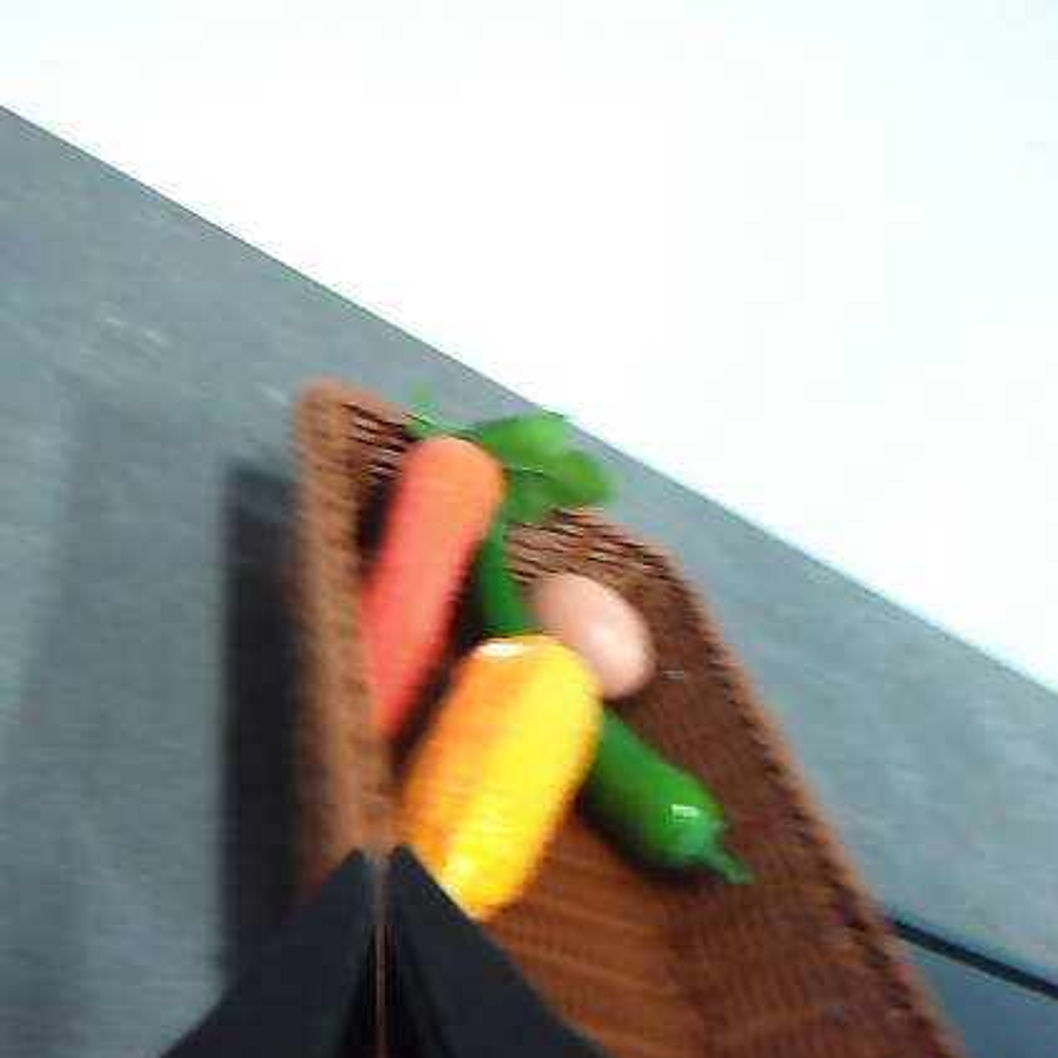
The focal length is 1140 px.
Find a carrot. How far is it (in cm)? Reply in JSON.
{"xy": [448, 478], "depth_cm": 40.8}
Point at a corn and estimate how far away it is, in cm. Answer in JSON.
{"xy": [503, 752], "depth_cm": 31.5}
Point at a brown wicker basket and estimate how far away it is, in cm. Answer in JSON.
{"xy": [767, 1006], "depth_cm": 34.5}
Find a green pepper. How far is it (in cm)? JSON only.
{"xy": [649, 805], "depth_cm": 38.1}
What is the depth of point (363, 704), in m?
0.281
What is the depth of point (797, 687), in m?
0.667
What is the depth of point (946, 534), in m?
0.912
